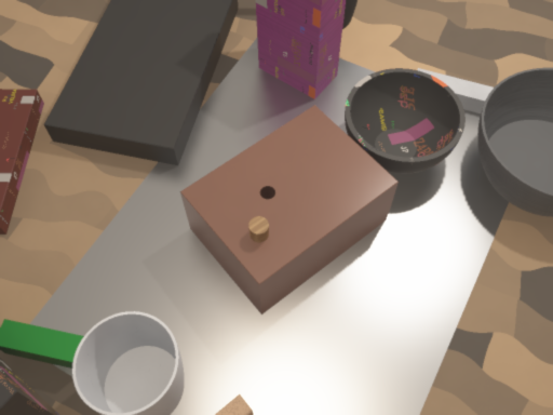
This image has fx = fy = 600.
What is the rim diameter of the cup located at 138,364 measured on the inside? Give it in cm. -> 6.8 cm
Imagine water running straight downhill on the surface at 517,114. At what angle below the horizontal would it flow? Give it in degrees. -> 64 degrees
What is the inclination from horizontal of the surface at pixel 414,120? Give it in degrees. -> 41 degrees
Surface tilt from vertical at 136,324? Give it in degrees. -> 3 degrees
